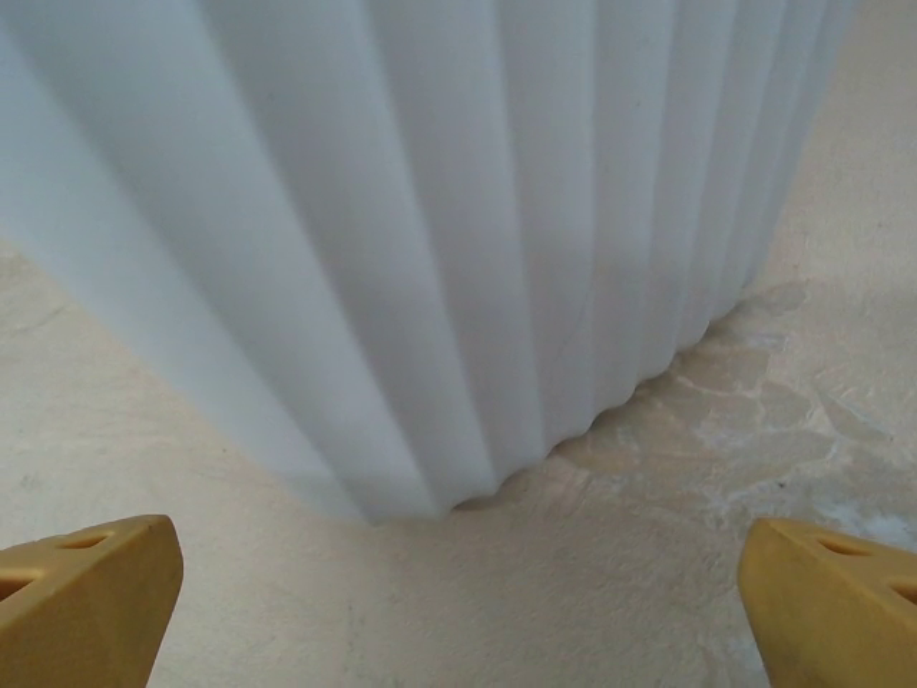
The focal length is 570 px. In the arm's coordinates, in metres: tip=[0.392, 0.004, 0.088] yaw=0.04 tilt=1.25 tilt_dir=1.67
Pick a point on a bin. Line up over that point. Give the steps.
Bin: at (431, 215)
Where the gripper would land: (511, 669)
Error right in the picture ≈ 0.004 m
Error up in the picture ≈ 0.031 m
Picture right, in the arm's axes = (cos(yaw), sin(yaw)) = (cos(0.04), sin(0.04)) = (0.999, 0.040)
Picture up, in the arm's axes = (-sin(yaw), cos(yaw)) = (-0.040, 0.999)
Move = error right × picture right + error up × picture up = 0.004 × (0.999, 0.040) + 0.031 × (-0.040, 0.999) = (0.003, 0.031) m
New position = tip + move = (0.392, 0.004) + (0.003, 0.031) = (0.395, 0.035) m
Distance to move = √(0.003² + 0.031²) = 0.031 m
Lined up before the move (within 0.02 m)? 0.031 ≥ 0.02, so no
